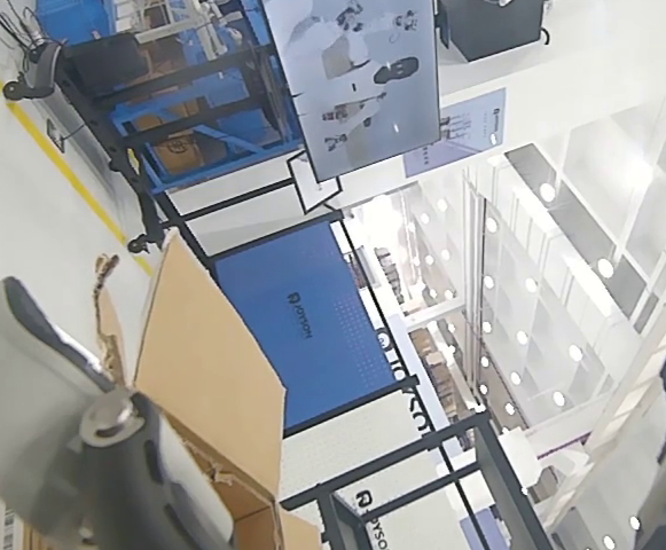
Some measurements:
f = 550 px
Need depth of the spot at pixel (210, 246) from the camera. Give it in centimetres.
Approx. 404.5 cm.
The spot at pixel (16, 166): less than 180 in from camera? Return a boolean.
True
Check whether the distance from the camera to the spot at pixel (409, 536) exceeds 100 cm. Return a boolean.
True
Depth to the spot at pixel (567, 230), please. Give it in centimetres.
Approx. 613.7 cm.
